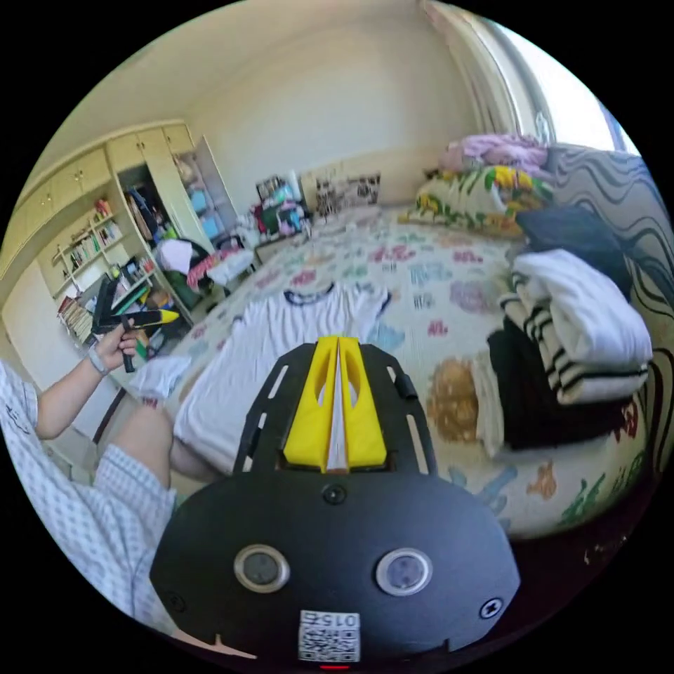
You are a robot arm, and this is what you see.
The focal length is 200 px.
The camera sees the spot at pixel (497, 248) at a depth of 57.7cm.
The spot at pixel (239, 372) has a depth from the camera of 46.1cm.
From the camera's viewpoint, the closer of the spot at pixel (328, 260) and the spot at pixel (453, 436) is the spot at pixel (453, 436).
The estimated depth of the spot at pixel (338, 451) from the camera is 26.8cm.
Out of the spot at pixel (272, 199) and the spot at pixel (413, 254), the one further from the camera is the spot at pixel (272, 199).
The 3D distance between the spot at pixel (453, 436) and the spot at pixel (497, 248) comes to 76.7cm.
